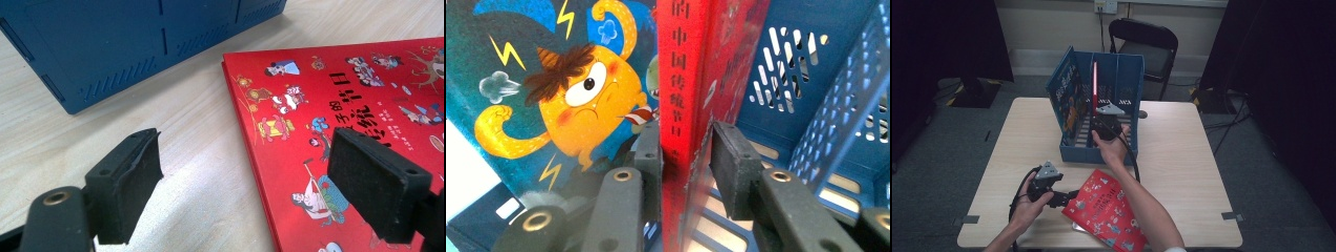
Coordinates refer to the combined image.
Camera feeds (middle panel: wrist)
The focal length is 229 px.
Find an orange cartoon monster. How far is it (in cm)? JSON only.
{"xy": [565, 100], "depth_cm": 14.5}
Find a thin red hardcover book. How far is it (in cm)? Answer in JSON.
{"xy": [684, 105], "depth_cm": 7.0}
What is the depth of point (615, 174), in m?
0.069
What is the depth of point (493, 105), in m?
0.115
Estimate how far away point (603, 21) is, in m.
0.146
